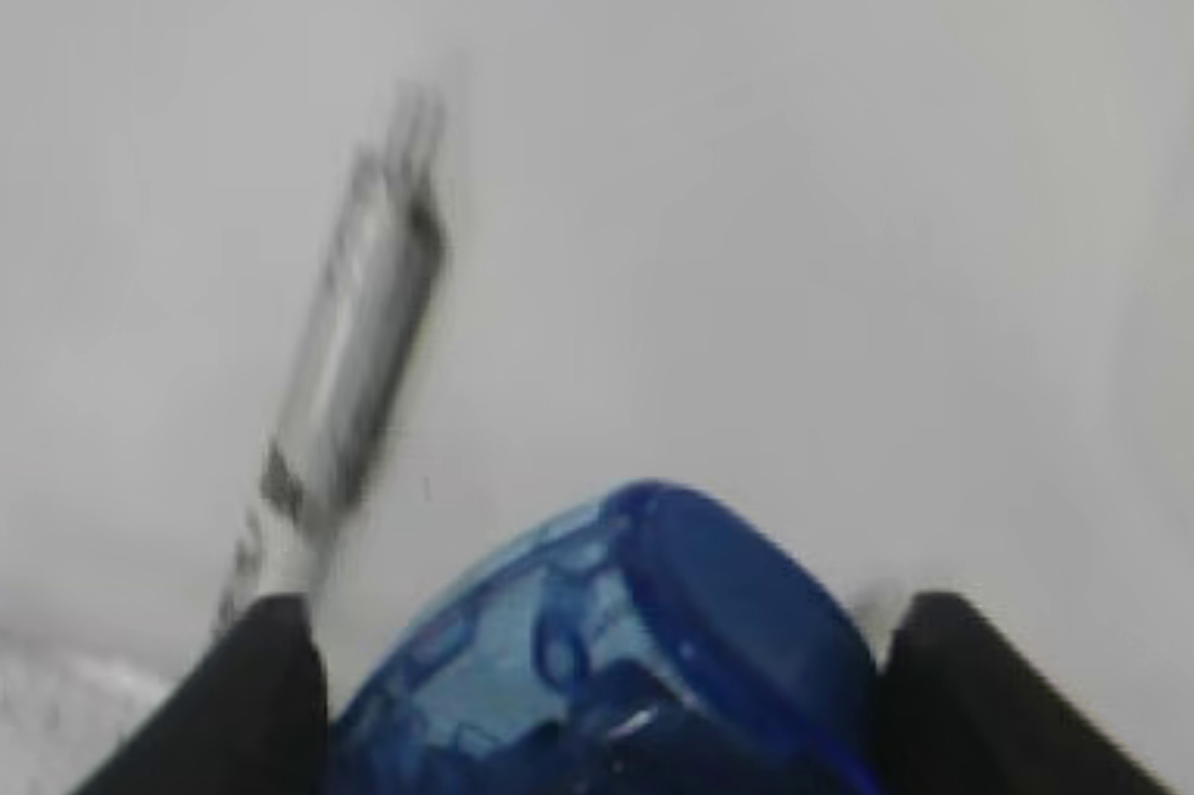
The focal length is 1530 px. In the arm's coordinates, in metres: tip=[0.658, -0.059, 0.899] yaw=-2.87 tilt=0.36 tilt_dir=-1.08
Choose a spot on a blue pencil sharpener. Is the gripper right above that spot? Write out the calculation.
Blue pencil sharpener: pixel (618, 749)
Where the gripper would land: (600, 638)
Gap right in the image ≈ 0.003 m
Gap up in the image ≈ -0.002 m
Image right, in the arm's axes = (cos(yaw), sin(yaw)) = (cos(-2.87), sin(-2.87)) = (-0.963, -0.268)
Image up, in the arm's axes = (-sin(yaw), cos(yaw)) = (0.268, -0.963)
Move = gap right × image right + gap up × image up = 0.003 × (-0.963, -0.268) + (-0.002) × (0.268, -0.963) = (-0.003, 0.001) m
Target = tip + move = (0.658, -0.059) + (-0.003, 0.001) = (0.655, -0.058) m
Length of the move = √((-0.003)² + 0.001²) = 0.003 m
Lined up (within 0.02 m)? 0.003 < 0.02, so yes
